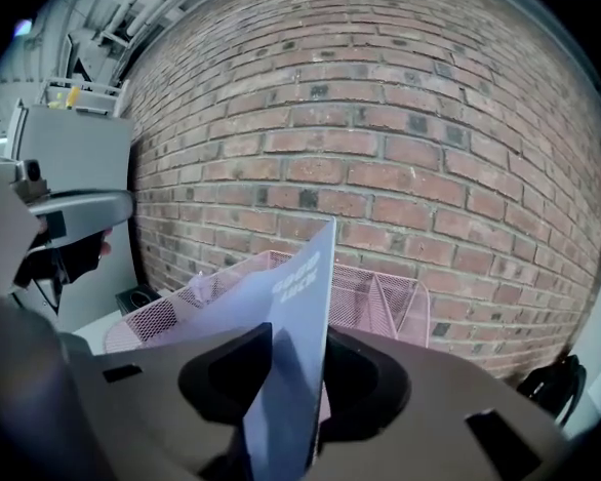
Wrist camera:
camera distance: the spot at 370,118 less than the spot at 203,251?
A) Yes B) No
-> A)
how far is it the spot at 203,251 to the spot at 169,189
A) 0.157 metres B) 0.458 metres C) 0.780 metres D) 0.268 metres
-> D)
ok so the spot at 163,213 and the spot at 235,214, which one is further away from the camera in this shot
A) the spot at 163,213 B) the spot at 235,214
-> A)
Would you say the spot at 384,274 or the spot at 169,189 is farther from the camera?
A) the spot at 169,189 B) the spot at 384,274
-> A)
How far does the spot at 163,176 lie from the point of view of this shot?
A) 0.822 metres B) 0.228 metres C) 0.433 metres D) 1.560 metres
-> C)
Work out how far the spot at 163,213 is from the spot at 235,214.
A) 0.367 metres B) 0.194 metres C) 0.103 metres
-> A)
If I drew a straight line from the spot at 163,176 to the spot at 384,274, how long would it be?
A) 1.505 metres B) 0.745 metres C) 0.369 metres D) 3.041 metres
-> B)
